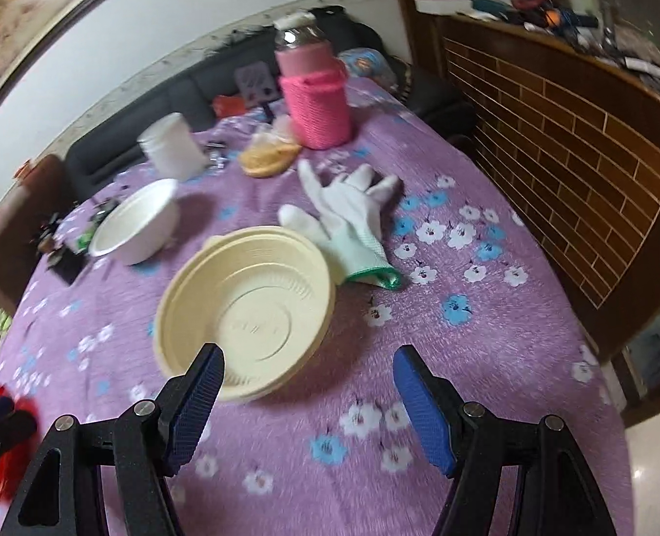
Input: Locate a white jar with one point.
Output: (170,144)
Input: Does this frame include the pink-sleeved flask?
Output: Yes.
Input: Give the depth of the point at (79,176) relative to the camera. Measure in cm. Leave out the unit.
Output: 120.0
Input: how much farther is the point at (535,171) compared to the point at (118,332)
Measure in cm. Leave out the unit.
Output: 43.2
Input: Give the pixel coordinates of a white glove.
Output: (346,220)
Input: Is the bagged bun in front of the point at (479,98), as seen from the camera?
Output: Yes.
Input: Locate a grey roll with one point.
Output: Not in this picture.
